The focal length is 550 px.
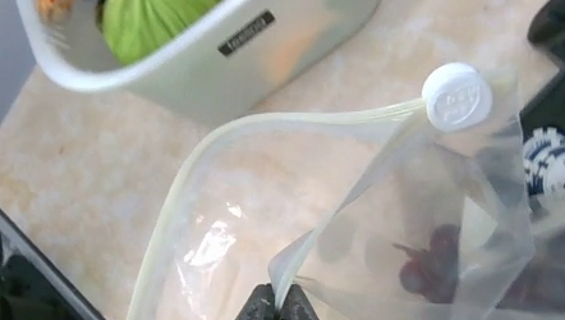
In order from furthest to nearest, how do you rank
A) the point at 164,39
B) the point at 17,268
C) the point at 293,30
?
the point at 17,268
the point at 293,30
the point at 164,39

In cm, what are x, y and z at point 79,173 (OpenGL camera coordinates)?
(-21.3, -1.5, -58.7)

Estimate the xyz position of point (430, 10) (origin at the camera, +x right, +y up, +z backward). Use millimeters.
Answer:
(119, 119, -455)

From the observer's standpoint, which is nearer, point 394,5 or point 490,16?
point 490,16

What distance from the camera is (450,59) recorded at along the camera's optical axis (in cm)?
43.4

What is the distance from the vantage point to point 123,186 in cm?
55.3

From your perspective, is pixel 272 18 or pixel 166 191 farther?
pixel 166 191

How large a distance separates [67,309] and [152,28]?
0.963 ft

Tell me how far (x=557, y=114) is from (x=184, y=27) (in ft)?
0.818

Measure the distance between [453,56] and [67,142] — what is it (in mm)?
412

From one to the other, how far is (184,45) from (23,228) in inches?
13.88

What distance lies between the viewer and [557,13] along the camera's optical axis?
0.387 metres

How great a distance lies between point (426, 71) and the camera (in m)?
0.440

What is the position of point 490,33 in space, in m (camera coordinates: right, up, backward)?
(0.157, 0.095, -0.425)

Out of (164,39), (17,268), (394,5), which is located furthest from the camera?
(17,268)

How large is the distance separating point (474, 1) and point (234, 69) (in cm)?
19.4

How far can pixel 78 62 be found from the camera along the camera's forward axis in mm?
422

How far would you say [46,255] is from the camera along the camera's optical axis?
575 millimetres

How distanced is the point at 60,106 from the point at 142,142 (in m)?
0.139

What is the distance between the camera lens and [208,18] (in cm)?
36.6

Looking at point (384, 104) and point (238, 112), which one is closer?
point (384, 104)

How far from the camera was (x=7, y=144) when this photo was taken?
2.166 feet

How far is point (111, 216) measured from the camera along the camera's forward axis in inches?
21.59
